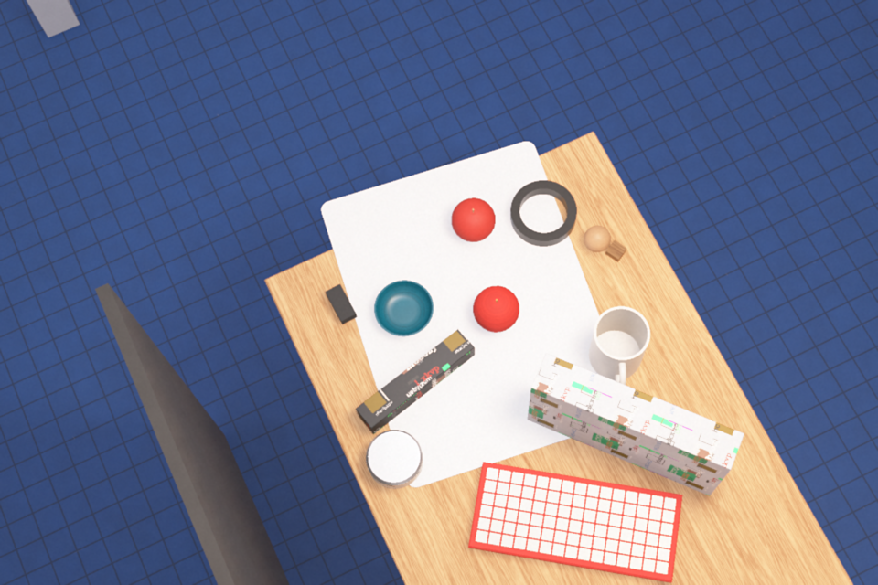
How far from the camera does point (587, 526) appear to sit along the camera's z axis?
2.023 meters

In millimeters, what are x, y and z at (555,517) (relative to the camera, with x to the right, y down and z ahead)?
(172, 333, 2029)

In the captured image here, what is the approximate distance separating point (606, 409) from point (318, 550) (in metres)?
1.047

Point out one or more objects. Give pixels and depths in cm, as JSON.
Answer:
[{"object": "box", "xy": [632, 425], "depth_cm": 189.7}, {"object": "ball", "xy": [597, 239], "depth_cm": 215.0}]

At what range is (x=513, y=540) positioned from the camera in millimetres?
2023

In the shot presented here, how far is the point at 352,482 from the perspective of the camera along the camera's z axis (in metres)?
2.811

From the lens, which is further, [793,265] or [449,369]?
[793,265]

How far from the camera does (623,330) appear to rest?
212.7 cm

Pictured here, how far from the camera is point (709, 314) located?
290.6 centimetres

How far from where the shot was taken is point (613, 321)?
2089mm

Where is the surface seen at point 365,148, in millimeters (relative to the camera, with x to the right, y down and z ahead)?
(-164, -321, 3060)

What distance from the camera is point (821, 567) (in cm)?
201.3

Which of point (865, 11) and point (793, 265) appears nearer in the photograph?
point (793, 265)

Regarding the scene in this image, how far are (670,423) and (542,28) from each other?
1478mm

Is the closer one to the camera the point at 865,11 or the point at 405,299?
the point at 405,299

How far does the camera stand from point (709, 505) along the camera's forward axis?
2.047m

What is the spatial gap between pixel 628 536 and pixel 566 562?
0.100 m

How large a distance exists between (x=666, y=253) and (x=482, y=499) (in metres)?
1.078
